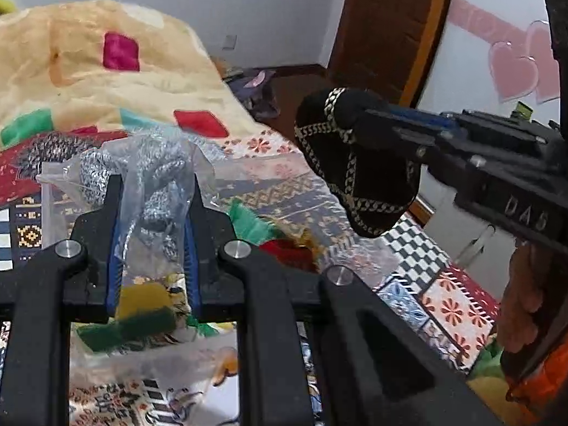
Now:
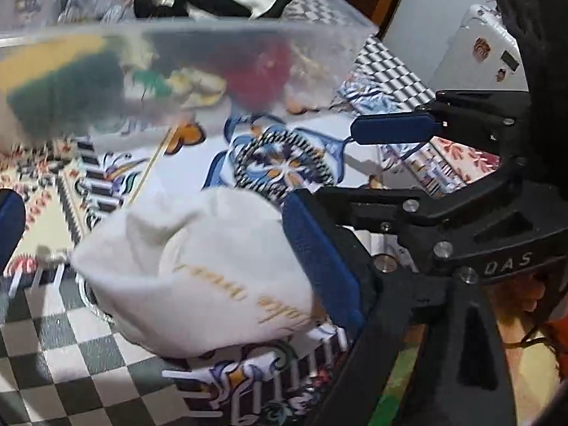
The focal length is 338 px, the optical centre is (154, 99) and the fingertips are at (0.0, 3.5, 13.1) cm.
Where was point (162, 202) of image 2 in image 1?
out of view
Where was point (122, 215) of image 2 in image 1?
out of view
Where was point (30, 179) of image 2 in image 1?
[108, 411]
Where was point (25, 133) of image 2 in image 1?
[98, 372]
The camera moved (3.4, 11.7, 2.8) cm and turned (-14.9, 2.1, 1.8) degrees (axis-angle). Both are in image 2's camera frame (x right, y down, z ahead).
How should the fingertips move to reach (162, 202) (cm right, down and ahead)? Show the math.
Same point in image 1: out of view, so can't triangulate
Estimated depth ≈ 12.7 cm
Right of the camera = (x − centre x) × depth / focal length = (162 − 154) × 12.7 / 338 = 0.3 cm
Down from the camera = (y − centre y) × depth / focal length = (202 − 99) × 12.7 / 338 = 3.9 cm
Offset = (right, down, depth) − fingertips = (0.3, 3.9, 12.7) − (0.0, 3.5, 13.1) = (0.3, 0.4, -0.4) cm
If I closed now, would that point be between the fingertips? yes
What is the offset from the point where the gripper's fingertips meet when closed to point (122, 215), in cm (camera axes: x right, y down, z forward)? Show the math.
Same point in image 1: out of view, so can't triangulate
Estimated depth ≈ 12.1 cm
Right of the camera ≈ -1.2 cm
Down from the camera ≈ 4.3 cm
Offset = (right, down, depth) − fingertips = (-1.2, 4.3, 12.1) − (0.0, 3.5, 13.1) = (-1.2, 0.8, -1.0) cm
If I closed now, would that point be between the fingertips? yes
